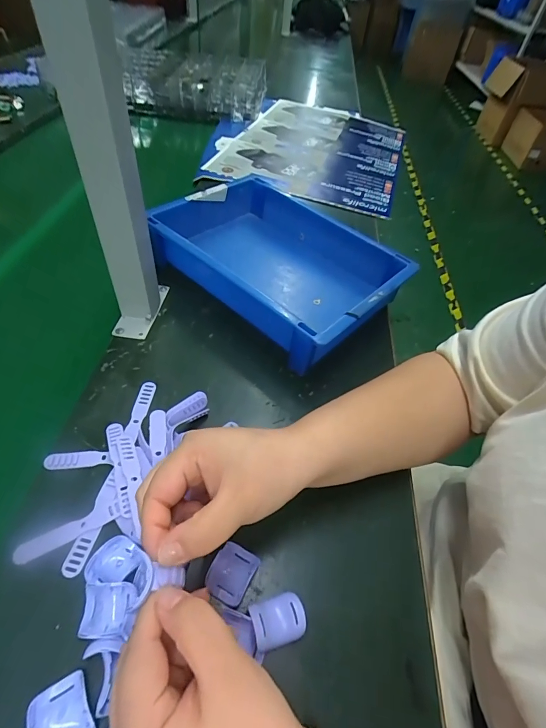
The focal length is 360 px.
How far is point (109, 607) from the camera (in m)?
0.238
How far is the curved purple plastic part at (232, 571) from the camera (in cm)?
27.8
